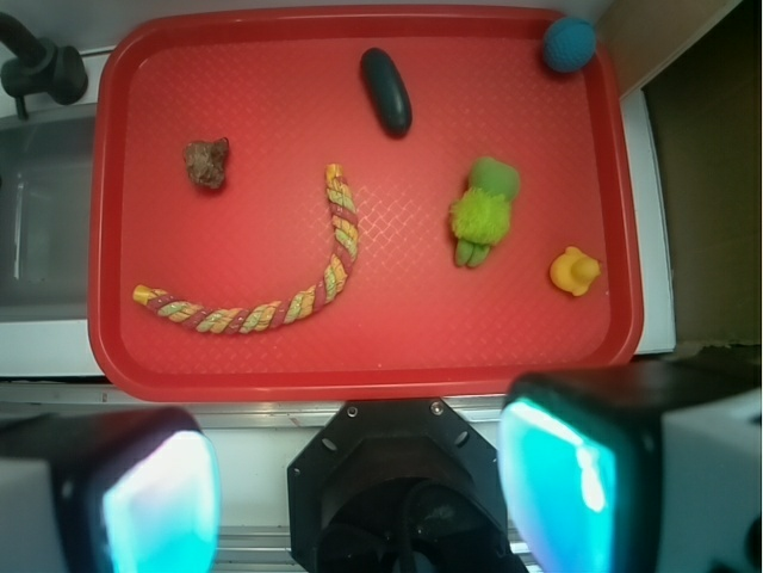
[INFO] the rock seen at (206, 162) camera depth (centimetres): 28
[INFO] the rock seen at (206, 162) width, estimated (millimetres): 28
